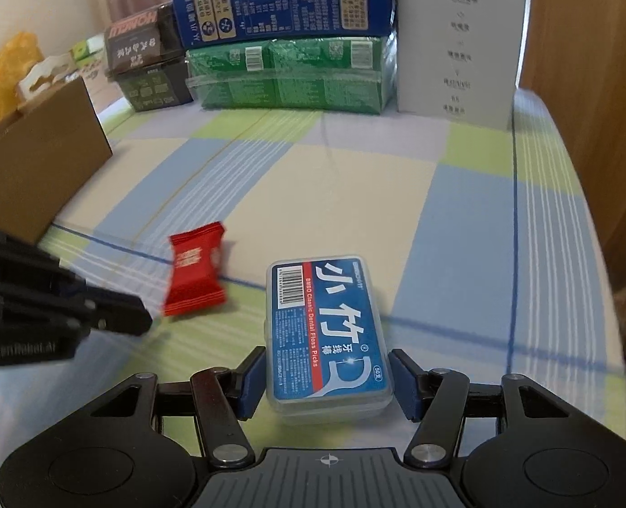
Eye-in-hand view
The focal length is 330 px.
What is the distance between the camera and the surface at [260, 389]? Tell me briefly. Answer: Roughly 11.2 cm from the viewpoint.
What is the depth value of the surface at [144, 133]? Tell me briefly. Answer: It's roughly 42.3 cm from the lens.
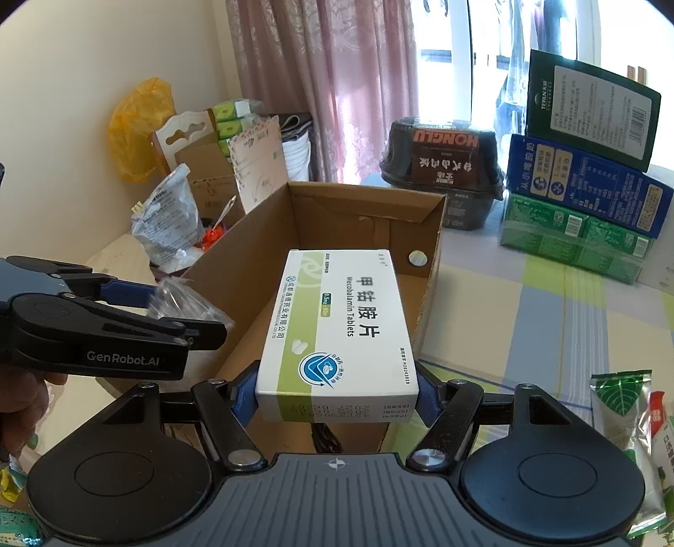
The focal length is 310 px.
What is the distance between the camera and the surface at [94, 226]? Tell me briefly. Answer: Roughly 114.9 cm from the viewpoint.
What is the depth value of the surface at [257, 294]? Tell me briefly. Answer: It's roughly 38.4 cm from the lens.
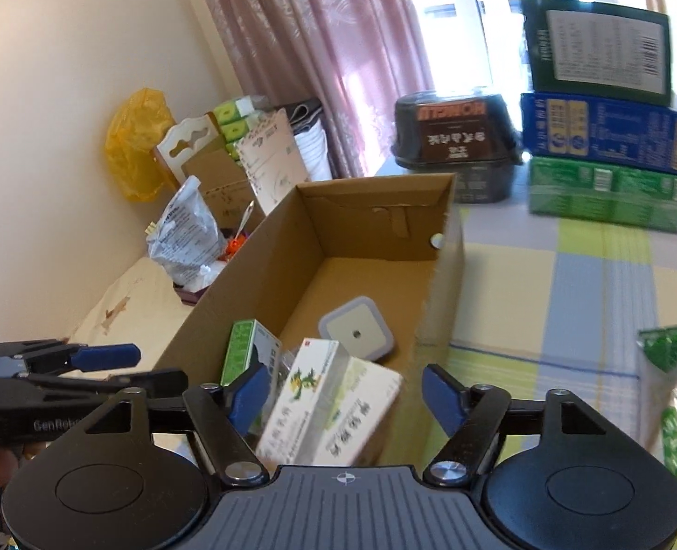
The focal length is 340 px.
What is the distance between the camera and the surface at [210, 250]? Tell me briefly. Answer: Roughly 109.4 cm from the viewpoint.
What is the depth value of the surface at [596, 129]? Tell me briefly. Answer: It's roughly 32.4 cm from the lens.
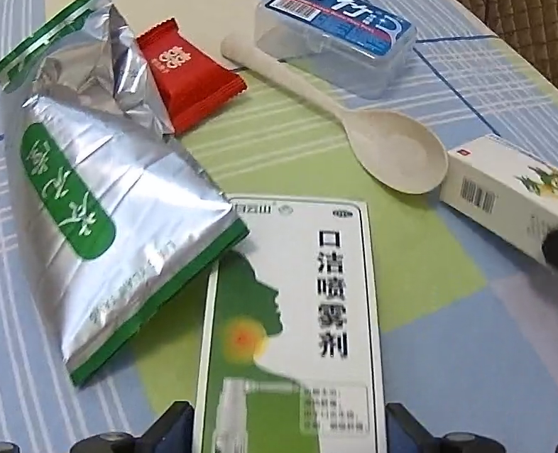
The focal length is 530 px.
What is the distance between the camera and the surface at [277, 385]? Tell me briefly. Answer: Roughly 14.1 cm from the viewpoint.
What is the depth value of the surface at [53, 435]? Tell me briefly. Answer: It's roughly 15.8 cm from the lens.
